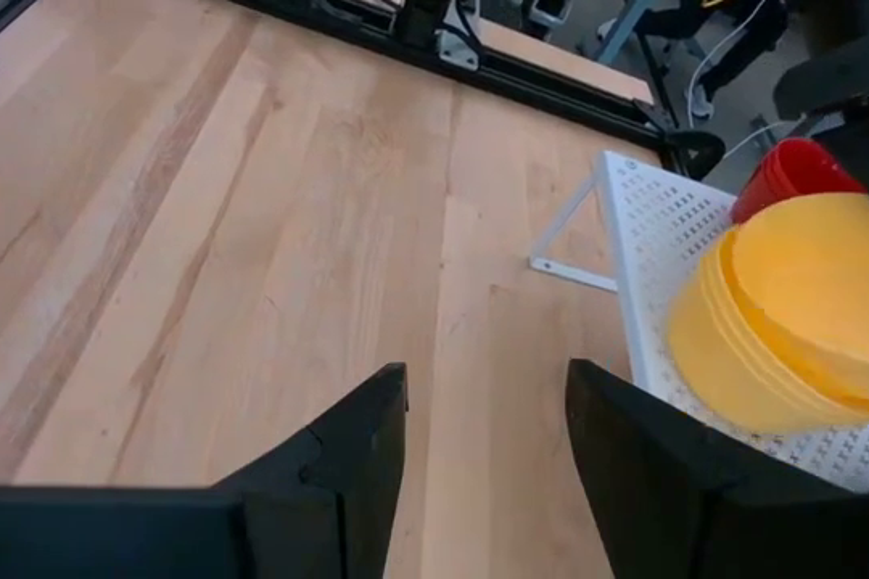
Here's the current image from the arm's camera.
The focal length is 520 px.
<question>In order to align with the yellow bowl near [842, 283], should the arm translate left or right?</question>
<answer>Right, no doubt.</answer>
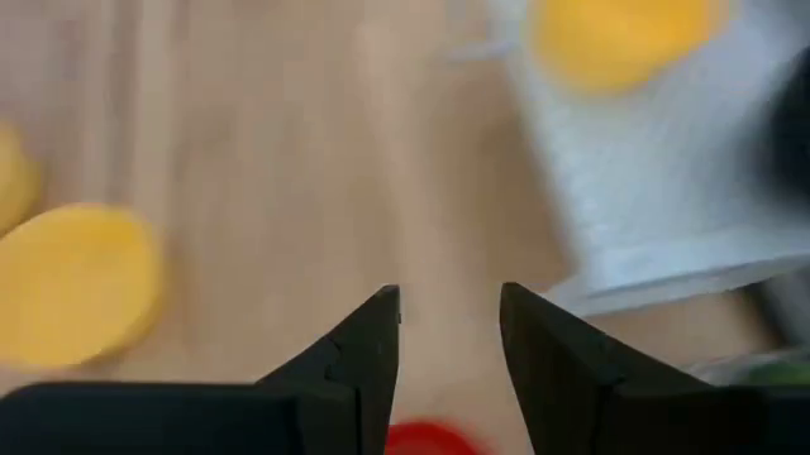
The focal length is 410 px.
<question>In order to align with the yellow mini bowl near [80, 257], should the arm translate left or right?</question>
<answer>Left, no doubt.</answer>
